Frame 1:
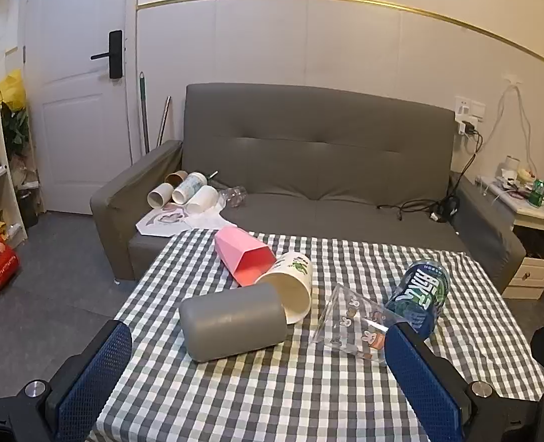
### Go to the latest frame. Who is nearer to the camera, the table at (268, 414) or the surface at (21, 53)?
the table at (268, 414)

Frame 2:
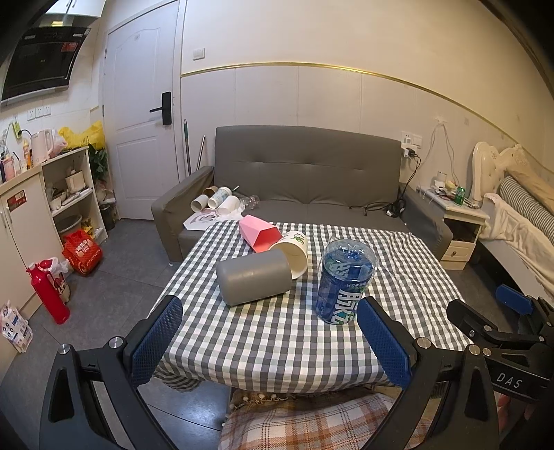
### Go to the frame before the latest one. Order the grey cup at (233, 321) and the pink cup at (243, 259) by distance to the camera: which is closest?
the grey cup

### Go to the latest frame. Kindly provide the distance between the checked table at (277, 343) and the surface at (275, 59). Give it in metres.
1.430m

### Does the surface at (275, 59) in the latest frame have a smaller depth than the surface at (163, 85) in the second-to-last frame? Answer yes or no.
yes

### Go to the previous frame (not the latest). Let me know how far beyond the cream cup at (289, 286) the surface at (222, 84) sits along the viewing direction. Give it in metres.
0.851m

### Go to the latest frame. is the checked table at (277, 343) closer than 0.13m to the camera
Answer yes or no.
no

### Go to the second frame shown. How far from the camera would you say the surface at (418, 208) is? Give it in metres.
0.925m

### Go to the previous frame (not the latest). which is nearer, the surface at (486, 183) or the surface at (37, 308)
the surface at (37, 308)

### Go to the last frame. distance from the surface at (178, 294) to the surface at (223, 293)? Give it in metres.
0.100m

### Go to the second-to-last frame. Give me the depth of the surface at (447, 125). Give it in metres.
1.110m

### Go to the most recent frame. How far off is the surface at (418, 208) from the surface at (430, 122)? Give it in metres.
0.704m

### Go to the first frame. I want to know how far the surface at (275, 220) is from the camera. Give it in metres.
1.060m

